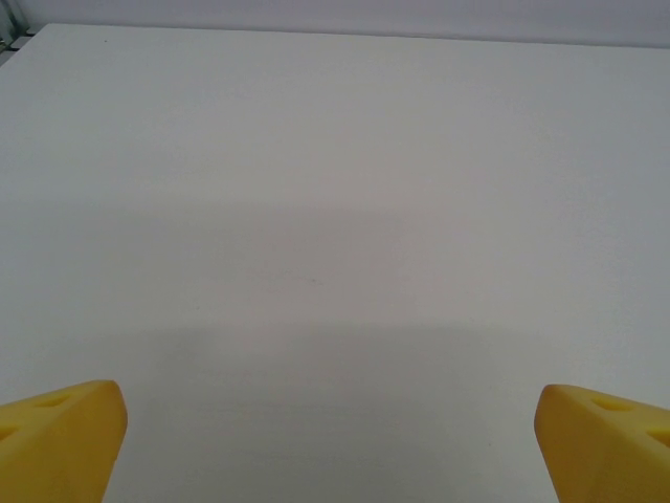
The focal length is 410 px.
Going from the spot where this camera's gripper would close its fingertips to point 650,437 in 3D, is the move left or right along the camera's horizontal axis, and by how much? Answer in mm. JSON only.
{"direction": "right", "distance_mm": 51}

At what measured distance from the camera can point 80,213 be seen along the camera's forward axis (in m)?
0.223

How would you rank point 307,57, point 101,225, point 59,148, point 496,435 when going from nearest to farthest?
point 496,435 < point 101,225 < point 59,148 < point 307,57

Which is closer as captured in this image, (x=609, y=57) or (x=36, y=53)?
(x=36, y=53)

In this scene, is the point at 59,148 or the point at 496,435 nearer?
the point at 496,435

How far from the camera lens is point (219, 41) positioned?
37.6cm

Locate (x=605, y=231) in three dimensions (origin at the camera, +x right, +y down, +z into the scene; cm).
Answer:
(15.8, -1.2, 23.4)

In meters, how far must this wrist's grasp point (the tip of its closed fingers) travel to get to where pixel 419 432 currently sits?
0.079

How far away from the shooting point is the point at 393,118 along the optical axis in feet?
0.986

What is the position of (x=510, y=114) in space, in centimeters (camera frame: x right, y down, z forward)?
(13.8, -10.5, 31.3)

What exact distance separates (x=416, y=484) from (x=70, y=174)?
24.7 centimetres

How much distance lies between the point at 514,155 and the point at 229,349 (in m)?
0.224

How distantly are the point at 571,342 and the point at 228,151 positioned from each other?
0.723ft

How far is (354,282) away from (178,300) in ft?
0.273

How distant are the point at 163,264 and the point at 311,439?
0.111 m

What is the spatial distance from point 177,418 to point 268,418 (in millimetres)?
34

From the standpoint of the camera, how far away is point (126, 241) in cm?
21.1

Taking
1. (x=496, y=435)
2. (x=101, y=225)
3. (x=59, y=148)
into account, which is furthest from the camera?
(x=59, y=148)

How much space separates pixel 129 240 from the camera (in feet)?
0.695

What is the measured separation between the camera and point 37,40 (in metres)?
0.360

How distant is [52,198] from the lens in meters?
0.229

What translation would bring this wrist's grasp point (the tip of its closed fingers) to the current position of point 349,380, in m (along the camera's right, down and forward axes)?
(0.005, 0.018, 0.075)

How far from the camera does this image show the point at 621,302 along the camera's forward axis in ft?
0.662

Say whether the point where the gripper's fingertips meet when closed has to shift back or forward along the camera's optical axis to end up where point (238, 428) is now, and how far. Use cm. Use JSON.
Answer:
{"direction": "forward", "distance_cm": 6.1}

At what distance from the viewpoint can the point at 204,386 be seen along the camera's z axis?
0.164 m

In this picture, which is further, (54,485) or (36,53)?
(36,53)

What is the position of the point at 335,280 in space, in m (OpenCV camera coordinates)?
(0.002, 0.014, 0.202)
